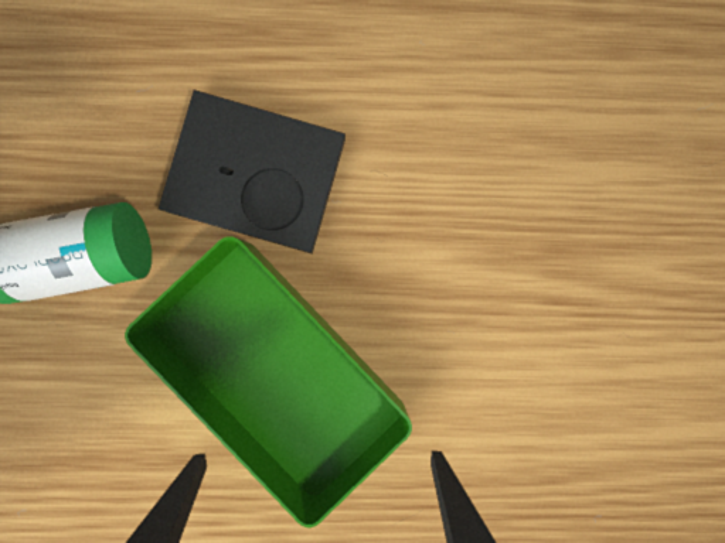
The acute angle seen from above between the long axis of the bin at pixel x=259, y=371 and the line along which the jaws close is 47°.
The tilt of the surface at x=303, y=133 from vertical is 90°.
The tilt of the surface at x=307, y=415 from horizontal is 0°.
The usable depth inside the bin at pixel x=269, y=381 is 3 centimetres.
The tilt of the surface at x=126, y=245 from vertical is 0°.
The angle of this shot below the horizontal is 88°.
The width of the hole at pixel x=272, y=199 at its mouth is 4 centimetres.
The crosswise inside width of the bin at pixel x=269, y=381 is 8 centimetres.
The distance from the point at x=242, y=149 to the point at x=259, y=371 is 14 centimetres.
